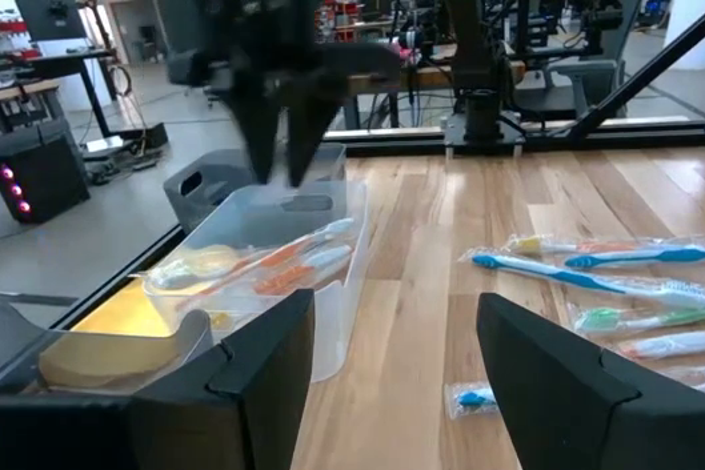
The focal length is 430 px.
what sideways move puts the gripper in line with the green toothbrush @ (601, 320)?
16.8 cm right

what sideways move puts the gripper in line with the blue toothbrush @ (679, 293)?
23.2 cm right

Looking through the wrist camera, do I go up or down to face the green toothbrush @ (601, 320) head-on?
down

Give the along-axis distance from the fingertip plane to the green toothbrush @ (601, 320).
18.4 cm

